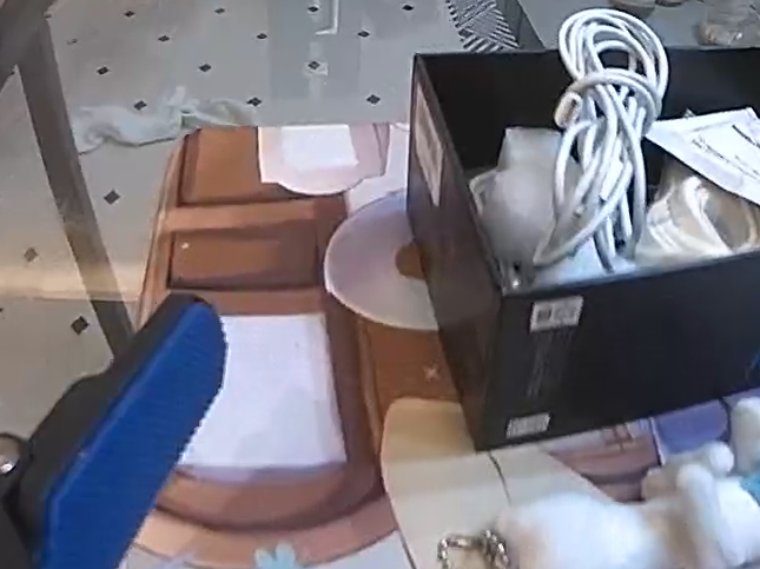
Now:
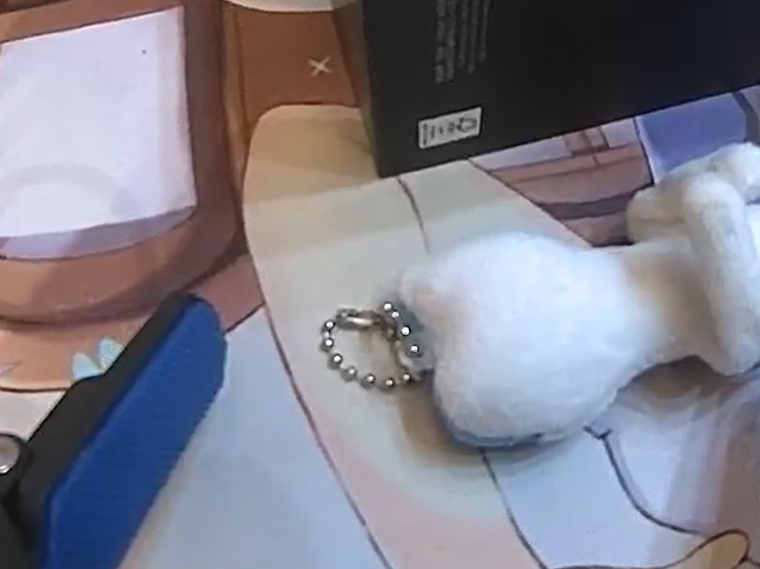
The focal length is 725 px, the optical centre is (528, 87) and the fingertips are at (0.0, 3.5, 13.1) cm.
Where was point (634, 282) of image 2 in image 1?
[645, 525]
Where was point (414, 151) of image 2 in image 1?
[502, 438]
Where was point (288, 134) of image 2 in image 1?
[411, 418]
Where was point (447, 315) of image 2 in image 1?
[528, 542]
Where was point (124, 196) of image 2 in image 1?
[290, 447]
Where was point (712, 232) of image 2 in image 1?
[693, 497]
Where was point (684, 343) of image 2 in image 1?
[675, 562]
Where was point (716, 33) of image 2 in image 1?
[708, 364]
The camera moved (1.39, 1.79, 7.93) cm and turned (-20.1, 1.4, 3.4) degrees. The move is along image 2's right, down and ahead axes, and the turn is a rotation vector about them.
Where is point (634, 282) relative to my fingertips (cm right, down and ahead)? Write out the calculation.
In image 1: (645, 525)
Lens distortion: too large to triangulate
Depth by eye ≈ 11.5 cm
Right of the camera = (x - centre x) · depth / focal length = (634 - 528) · 11.5 / 725 = 1.7 cm
Down from the camera = (y - centre y) · depth / focal length = (282 - 87) · 11.5 / 725 = 3.1 cm
Offset = (right, down, depth) - fingertips = (1.7, 3.1, 11.5) - (0.0, 3.5, 13.1) = (1.7, -0.4, -1.6) cm
Between the fingers? yes
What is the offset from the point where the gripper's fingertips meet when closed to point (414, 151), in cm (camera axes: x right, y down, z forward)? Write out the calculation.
In image 1: (502, 438)
Lens distortion: large, but it has little effect on this depth
With the camera's turn undone = (502, 438) rotated by (20.1, -1.4, -3.4) degrees = (499, 161)
Parallax in x = 499 - 414 = 85 px
Pixels from centre = 499 - 528 = -29 px
Depth = (focal length · move right - pixels from centre · move ahead) / parallax = (725 · 1.39 - (-29) · 7.93) / 85 = (1007.75 - (-229.97)) / 85 = 1237.72 / 85 = 14.6 cm
Right of the camera = (x - centre x) · depth / focal length = (414 - 528) · 14.6 / 725 = -2.3 cm
Down from the camera = (y - centre y) · depth / focal length = (151 - 87) · 14.6 / 725 = 1.3 cm
Offset = (right, down, depth) - fingertips = (-2.3, 1.3, 14.6) - (0.0, 3.5, 13.1) = (-2.3, -2.2, 1.5) cm
Between the fingers? no
